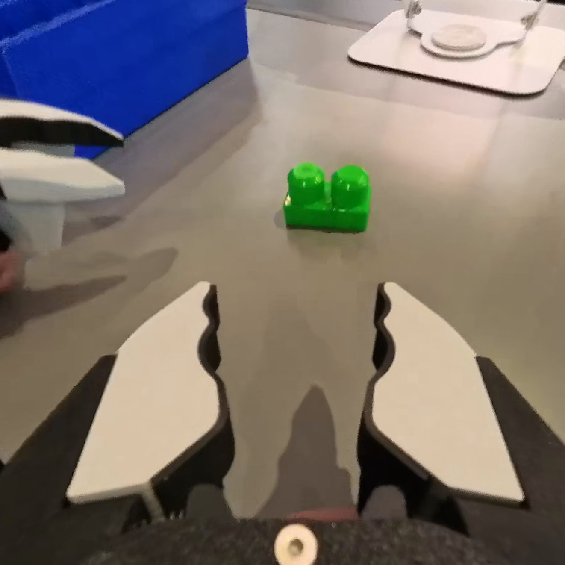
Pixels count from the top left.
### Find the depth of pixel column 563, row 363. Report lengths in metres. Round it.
0.19

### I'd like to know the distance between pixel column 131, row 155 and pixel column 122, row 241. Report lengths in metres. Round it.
0.12

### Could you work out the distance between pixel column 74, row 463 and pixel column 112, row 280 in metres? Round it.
0.22

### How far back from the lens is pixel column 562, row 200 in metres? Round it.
0.26

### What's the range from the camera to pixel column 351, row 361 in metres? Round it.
0.20

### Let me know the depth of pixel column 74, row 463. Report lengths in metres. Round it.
0.06

